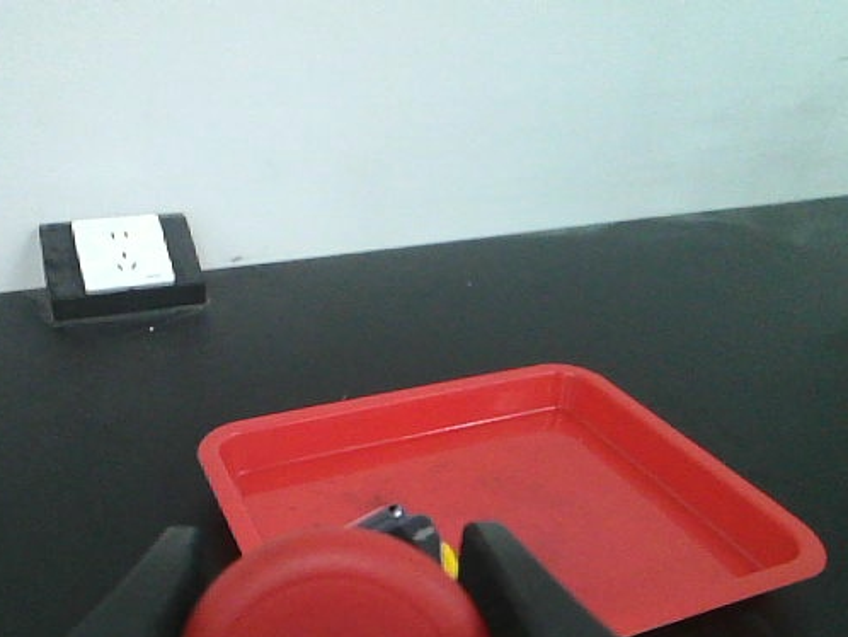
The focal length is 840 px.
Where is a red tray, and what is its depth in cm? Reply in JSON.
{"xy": [642, 523], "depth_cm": 56.4}
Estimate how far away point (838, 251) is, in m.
1.061
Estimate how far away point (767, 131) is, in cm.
115.0
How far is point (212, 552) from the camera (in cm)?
53.4
